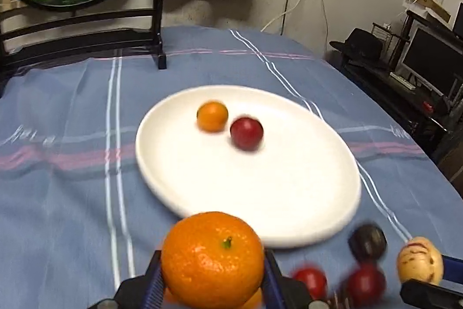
### For moving the orange tangerine at [212, 260] to the white plate at [255, 198], state the direction in the image: up or down.
up

### Judging by the image, which way, down or up, should the red fruit at [246, 132] go to reach the orange tangerine at [212, 260]?
down

### Can you confirm whether the red fruit at [246, 132] is narrower than 2.4 cm?
no

### Seen from the camera, does the white plate at [255, 198] appear closer or farther than the orange tangerine at [212, 260]?
farther

### The red fruit at [246, 132] stays put; to reach it, must the orange tangerine at [212, 260] move farther from the camera or closer to it?
farther

